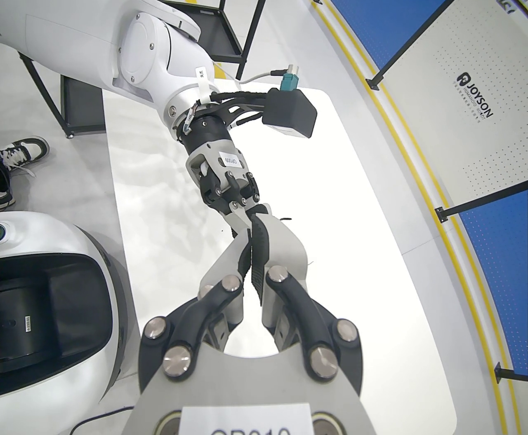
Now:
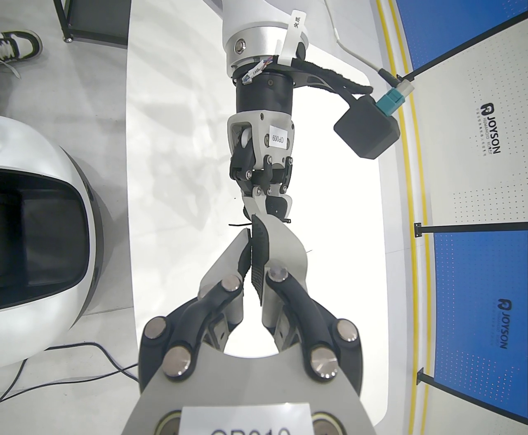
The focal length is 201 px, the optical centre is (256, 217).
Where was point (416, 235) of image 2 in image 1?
[441, 220]
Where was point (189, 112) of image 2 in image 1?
[166, 166]
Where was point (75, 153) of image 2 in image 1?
[92, 228]
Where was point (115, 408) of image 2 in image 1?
out of view
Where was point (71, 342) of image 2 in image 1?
[112, 411]
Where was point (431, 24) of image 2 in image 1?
[380, 25]
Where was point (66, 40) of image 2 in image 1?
[68, 137]
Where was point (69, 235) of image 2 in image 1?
[92, 302]
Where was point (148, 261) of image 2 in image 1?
[151, 304]
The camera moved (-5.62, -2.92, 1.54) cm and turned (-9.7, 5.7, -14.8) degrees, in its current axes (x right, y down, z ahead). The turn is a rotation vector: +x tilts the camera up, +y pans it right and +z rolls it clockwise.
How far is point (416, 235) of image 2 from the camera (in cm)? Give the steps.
Same point in image 1: (441, 220)
Lens distortion: too large to triangulate
Depth ≈ 147.5 cm
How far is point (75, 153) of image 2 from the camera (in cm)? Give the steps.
Same point in image 1: (92, 228)
Lens distortion: too large to triangulate
Depth ≈ 68.2 cm
